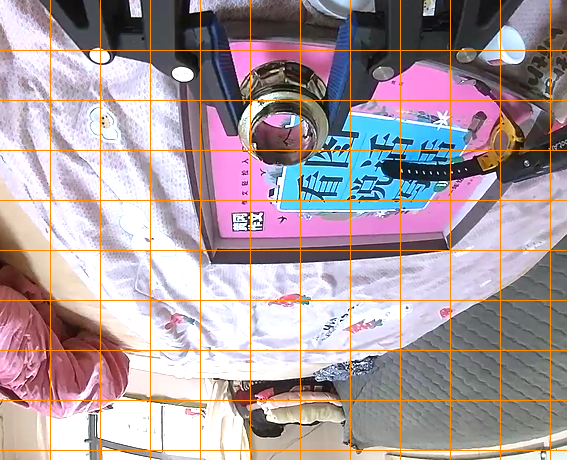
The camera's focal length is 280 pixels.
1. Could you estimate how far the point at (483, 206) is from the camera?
11 inches
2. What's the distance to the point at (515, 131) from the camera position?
6 inches
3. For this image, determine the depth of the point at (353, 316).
23 inches
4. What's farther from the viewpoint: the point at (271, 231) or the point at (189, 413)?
The point at (189, 413)
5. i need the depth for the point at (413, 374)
39 inches
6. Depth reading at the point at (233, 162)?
8 inches
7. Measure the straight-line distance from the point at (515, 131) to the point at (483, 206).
5 inches
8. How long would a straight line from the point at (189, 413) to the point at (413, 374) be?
108 inches
